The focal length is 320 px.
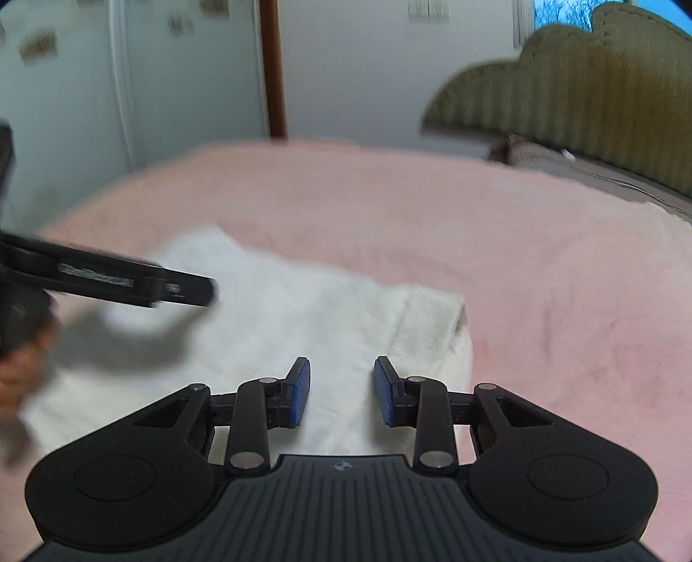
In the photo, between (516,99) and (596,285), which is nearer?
(596,285)

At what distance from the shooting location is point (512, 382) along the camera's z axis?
0.185 metres

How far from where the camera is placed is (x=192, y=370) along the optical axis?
0.170m

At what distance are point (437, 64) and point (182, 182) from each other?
1129 millimetres

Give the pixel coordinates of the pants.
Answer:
[303,311]

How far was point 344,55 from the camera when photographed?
1177mm

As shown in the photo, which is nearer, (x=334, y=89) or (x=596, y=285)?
(x=596, y=285)

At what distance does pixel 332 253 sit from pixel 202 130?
1.186 meters

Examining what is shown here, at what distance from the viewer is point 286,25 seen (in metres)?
1.160

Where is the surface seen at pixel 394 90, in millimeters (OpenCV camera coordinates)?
(219, -870, 1195)

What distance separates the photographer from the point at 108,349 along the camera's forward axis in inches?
7.75

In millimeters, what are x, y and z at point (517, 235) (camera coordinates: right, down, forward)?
(204, -66, 339)

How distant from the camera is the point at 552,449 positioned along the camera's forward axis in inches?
2.08

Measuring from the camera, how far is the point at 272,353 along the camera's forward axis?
6.79 inches

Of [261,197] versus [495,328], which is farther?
[261,197]

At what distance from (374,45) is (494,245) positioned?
1278 mm

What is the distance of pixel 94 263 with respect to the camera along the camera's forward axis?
0.132 m

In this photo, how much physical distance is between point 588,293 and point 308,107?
1523mm
